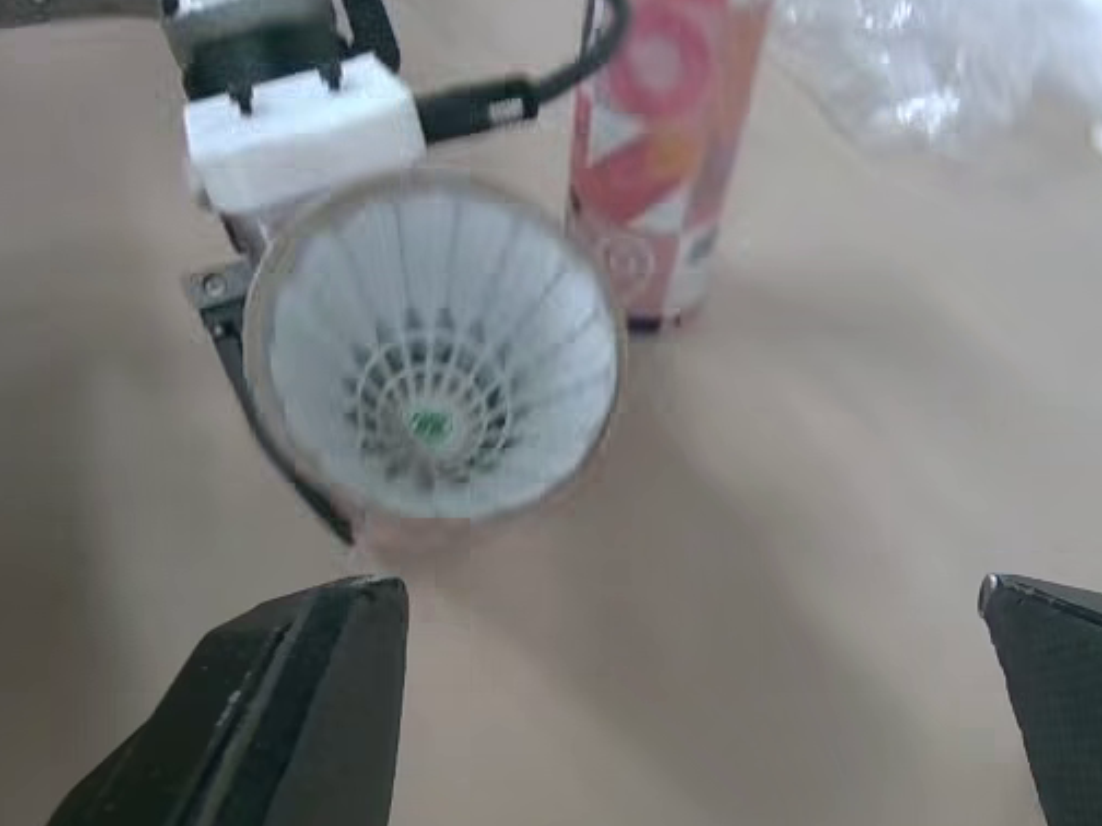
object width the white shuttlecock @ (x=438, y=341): 6.9 cm
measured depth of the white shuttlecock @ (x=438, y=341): 17.7 cm
